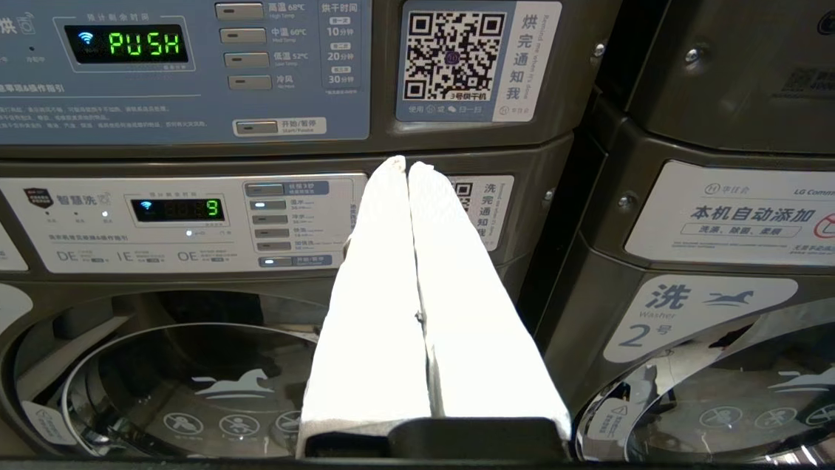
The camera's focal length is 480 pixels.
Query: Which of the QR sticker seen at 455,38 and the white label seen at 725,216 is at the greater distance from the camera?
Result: the white label
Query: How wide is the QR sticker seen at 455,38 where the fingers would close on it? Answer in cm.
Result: roughly 6.2 cm
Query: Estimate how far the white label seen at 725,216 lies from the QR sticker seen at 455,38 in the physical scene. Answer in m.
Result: roughly 0.295 m
